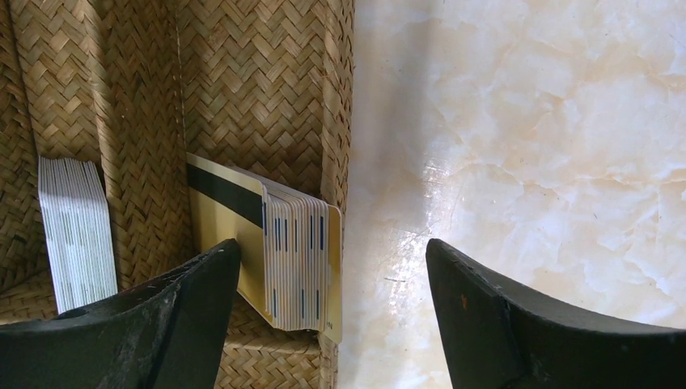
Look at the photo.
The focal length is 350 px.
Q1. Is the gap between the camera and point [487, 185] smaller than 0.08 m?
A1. no

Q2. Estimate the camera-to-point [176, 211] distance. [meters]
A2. 0.164 m

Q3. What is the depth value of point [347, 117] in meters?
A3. 0.163 m

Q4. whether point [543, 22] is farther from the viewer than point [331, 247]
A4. yes

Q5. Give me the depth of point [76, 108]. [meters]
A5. 0.176 m

